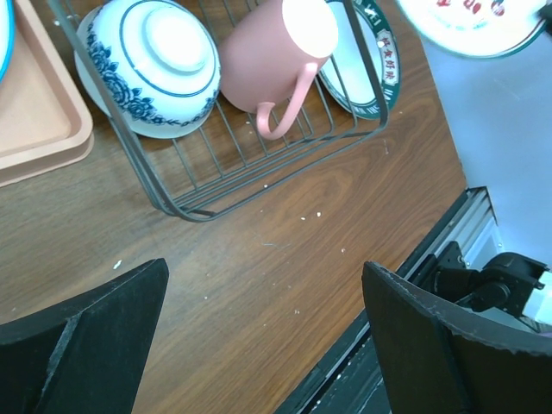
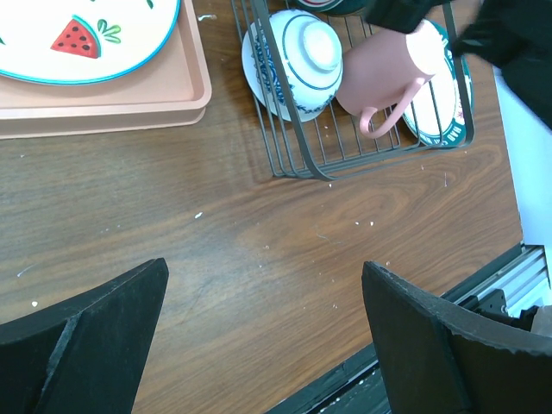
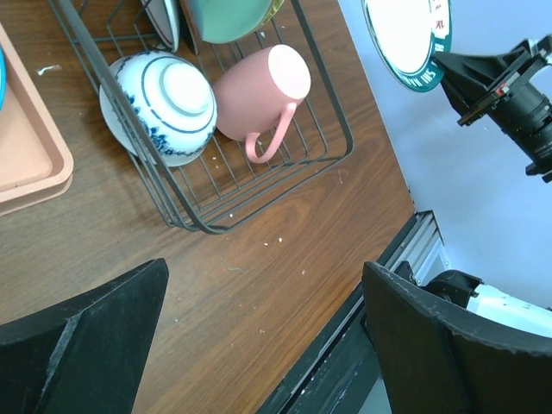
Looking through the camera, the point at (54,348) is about 7.3 centimeters away.
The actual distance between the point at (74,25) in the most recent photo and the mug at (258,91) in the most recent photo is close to 16.4 centimeters.
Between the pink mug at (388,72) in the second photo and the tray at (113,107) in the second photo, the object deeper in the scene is the pink mug.
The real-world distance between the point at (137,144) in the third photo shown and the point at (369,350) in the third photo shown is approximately 48.2 centimeters.
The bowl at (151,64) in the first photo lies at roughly 23.9 centimeters from the camera.
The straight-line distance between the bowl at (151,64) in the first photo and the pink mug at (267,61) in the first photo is 9.3 centimeters.
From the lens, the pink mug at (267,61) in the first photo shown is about 27.8 centimeters away.
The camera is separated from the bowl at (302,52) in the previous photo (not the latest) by 31.6 centimeters.
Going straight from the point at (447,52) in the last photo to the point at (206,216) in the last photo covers 35.8 centimeters.
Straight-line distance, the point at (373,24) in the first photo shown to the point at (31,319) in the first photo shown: 57.3 centimeters.
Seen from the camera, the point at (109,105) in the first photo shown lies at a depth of 18.8 centimeters.
